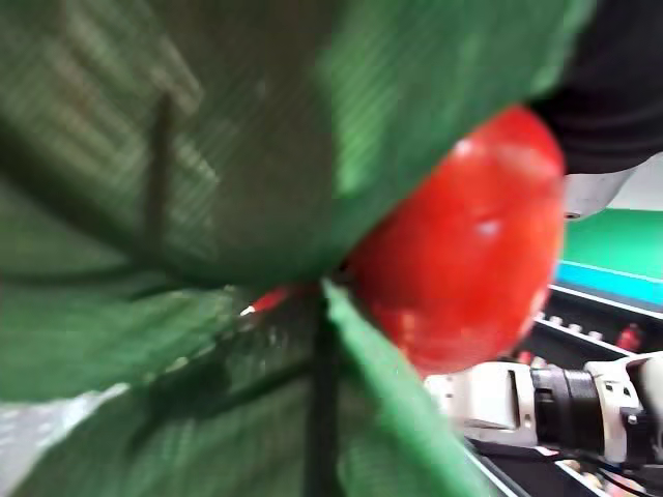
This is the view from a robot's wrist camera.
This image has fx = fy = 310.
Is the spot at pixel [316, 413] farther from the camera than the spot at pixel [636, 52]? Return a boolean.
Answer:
false
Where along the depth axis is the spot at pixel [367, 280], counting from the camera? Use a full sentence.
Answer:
Along the camera's viewing axis, the spot at pixel [367, 280] is 6.1 cm out.
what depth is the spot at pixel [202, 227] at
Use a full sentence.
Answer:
Seen from the camera, the spot at pixel [202, 227] lies at a depth of 6.7 cm.
